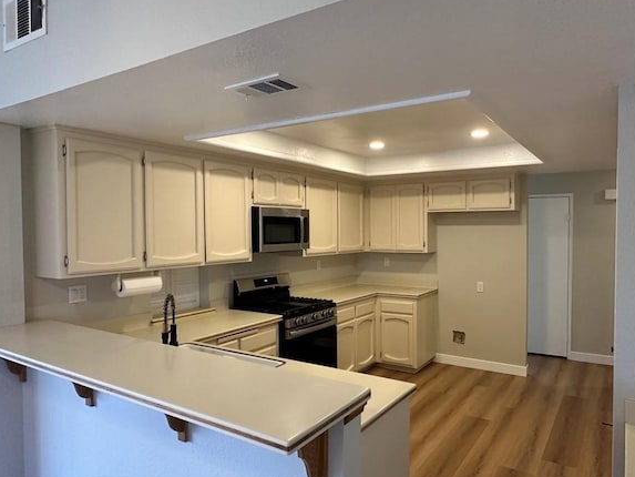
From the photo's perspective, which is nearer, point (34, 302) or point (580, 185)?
point (34, 302)

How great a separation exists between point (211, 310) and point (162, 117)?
183 cm

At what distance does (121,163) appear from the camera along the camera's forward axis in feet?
9.03

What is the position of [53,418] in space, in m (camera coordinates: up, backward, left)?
(-0.97, -2.48, 1.42)

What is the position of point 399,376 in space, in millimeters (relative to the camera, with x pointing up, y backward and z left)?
(-1492, -4835, -889)

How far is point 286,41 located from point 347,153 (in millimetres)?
3113

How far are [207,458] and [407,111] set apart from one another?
226 cm

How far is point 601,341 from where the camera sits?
5084mm

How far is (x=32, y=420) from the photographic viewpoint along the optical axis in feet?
8.51

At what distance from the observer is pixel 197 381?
1.62 m

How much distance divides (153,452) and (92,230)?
1.29 meters

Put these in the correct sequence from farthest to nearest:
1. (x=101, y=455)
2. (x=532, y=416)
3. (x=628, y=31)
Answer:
(x=532, y=416) > (x=101, y=455) > (x=628, y=31)

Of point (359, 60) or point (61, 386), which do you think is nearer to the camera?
point (359, 60)

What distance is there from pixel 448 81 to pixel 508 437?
286 centimetres

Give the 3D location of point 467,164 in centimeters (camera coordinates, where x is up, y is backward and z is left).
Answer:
(68, -411, -139)

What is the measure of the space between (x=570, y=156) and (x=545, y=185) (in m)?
1.81

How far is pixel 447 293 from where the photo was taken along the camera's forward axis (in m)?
5.25

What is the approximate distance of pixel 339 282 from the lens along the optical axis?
5.48 meters

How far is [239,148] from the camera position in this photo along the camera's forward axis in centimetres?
322

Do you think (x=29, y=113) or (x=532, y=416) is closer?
(x=29, y=113)

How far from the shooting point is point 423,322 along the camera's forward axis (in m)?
4.99

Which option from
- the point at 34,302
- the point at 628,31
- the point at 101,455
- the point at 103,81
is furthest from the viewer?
the point at 34,302

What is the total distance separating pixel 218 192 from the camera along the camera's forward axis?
11.1 feet
